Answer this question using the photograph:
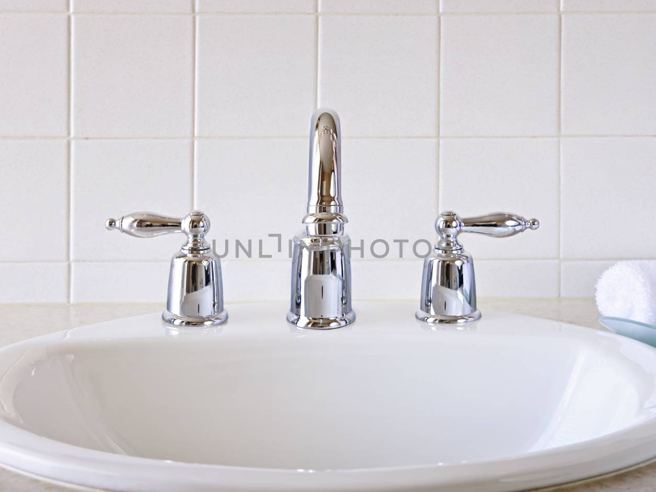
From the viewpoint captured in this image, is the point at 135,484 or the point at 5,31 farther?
the point at 5,31

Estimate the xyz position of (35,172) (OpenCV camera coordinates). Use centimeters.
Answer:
(-40, -10, 82)

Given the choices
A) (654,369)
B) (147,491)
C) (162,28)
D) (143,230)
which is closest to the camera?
(147,491)

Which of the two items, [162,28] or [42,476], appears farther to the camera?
[162,28]

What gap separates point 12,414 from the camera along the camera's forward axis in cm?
42

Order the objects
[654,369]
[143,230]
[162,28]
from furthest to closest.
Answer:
[162,28] > [143,230] > [654,369]

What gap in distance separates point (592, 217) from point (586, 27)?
0.26 meters

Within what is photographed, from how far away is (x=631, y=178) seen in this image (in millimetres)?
821

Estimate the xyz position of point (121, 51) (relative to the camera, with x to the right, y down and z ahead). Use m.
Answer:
(-0.28, -0.26, 0.81)

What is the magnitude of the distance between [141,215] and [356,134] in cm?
33

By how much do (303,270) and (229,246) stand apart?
8.4 inches

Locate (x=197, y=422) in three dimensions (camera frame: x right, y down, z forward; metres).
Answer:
(-0.12, 0.17, 0.57)

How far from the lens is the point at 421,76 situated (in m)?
0.82

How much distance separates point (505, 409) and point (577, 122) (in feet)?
1.43

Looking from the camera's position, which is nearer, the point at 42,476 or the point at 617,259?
the point at 42,476

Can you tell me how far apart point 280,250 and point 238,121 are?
0.61 feet

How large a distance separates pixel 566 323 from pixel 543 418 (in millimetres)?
151

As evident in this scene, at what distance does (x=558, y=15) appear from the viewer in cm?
82

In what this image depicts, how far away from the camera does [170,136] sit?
82 cm

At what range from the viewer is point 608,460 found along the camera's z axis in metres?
0.32

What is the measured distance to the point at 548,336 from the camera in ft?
2.03

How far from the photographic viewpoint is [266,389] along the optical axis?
0.61 metres

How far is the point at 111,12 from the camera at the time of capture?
2.67 feet
